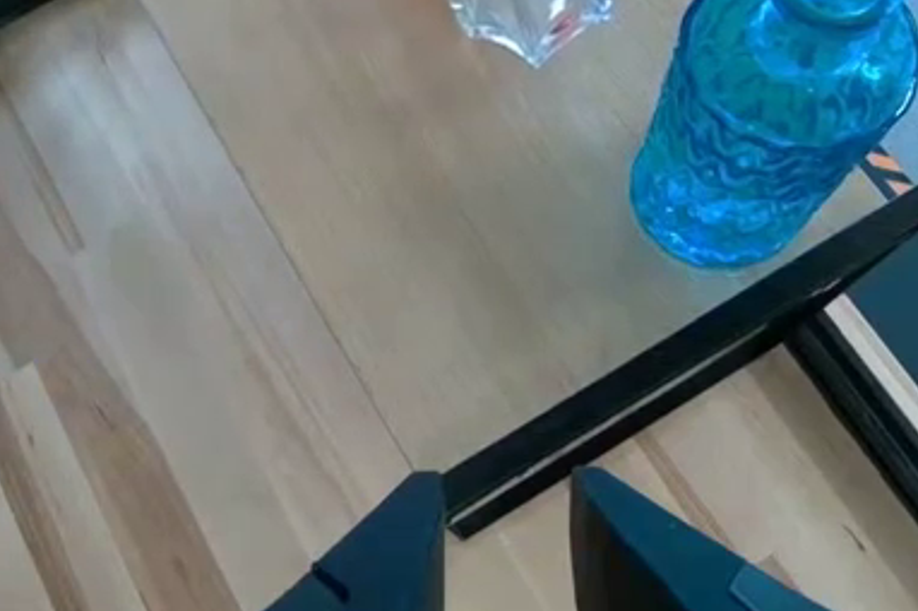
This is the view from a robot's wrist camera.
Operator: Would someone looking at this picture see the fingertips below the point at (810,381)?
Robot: yes
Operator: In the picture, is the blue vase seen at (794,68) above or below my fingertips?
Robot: above
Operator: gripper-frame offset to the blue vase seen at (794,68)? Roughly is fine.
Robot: 8 cm right, 6 cm up and 11 cm forward
